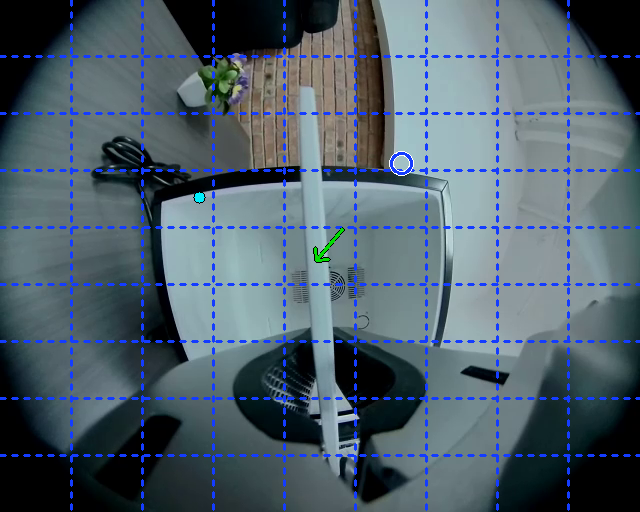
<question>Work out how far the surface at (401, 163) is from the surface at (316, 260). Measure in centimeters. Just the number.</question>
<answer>75.1</answer>
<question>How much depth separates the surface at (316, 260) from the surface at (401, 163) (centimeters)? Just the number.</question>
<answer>50.1</answer>
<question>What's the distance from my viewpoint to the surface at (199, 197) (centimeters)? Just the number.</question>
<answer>15.3</answer>
